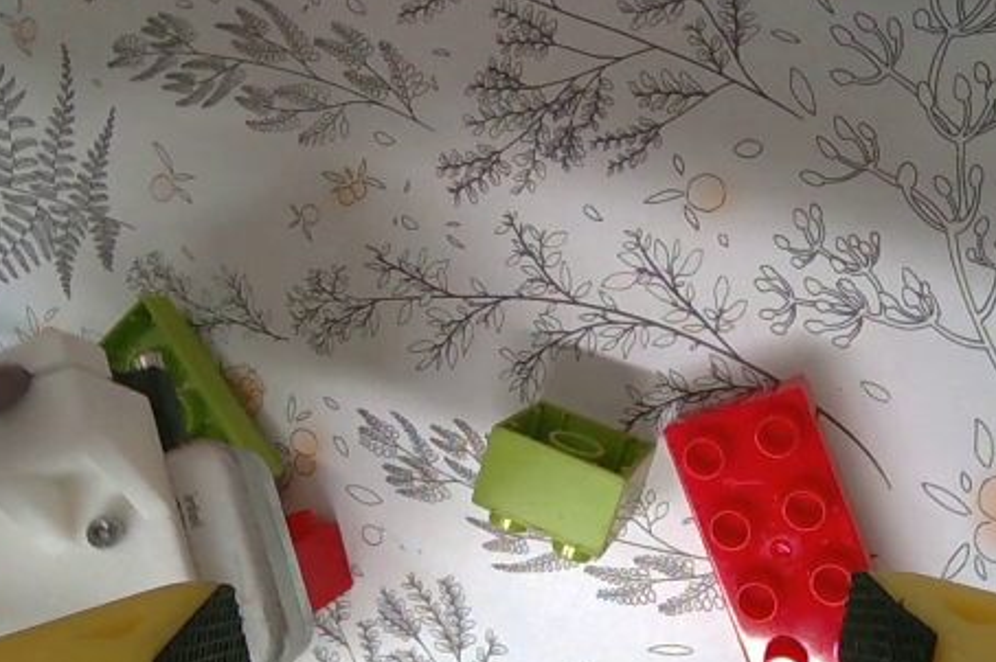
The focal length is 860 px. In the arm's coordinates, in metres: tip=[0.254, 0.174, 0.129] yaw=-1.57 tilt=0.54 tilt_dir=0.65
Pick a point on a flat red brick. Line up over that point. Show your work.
Flat red brick: at (775, 533)
Spot straight below the gripper: (692, 449)
Error right in the picture: about 0.017 m
Error up in the picture: about -0.018 m
Picture right, in the arm's axes = (cos(yaw), sin(yaw)) = (cos(-1.57), sin(-1.57)) = (0.001, -1.000)
Picture up, in the arm's axes = (-sin(yaw), cos(yaw)) = (1.000, 0.001)
Move = error right * picture right + error up * picture up = 0.017 * (0.001, -1.000) + (-0.018) * (1.000, 0.001) = (-0.018, -0.017) m
New position = tip + move = (0.254, 0.174) + (-0.018, -0.017) = (0.236, 0.157) m
Length of the move = sqrt((-0.018)^2 + (-0.017)^2) = 0.025 m
Lined up already (within 0.02 m)? 0.025 >= 0.02, so no
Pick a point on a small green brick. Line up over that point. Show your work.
Small green brick: at (564, 478)
Spot straight below the gripper: (692, 449)
Error right in the picture: about -0.025 m
Error up in the picture: about -0.006 m
Picture right, in the arm's axes = (cos(yaw), sin(yaw)) = (cos(-1.57), sin(-1.57)) = (0.001, -1.000)
Picture up, in the arm's axes = (-sin(yaw), cos(yaw)) = (1.000, 0.001)
Move = error right * picture right + error up * picture up = -0.025 * (0.001, -1.000) + (-0.006) * (1.000, 0.001) = (-0.006, 0.025) m
New position = tip + move = (0.254, 0.174) + (-0.006, 0.025) = (0.248, 0.199) m
Length of the move = sqrt((-0.006)^2 + 0.025^2) = 0.026 m
Lined up already (within 0.02 m)? 0.026 >= 0.02, so no
